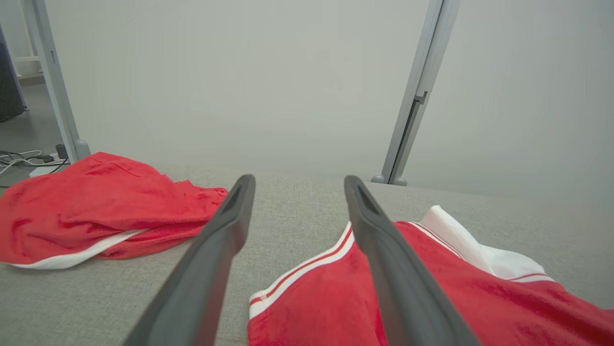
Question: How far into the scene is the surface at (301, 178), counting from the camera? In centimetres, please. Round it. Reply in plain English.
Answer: The camera is 42 cm from the surface at (301, 178).

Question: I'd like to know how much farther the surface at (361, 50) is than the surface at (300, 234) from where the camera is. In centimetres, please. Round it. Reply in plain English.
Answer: The surface at (361, 50) is 30 cm farther back.

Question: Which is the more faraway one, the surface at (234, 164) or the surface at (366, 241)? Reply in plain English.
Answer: I'd go with the surface at (234, 164).

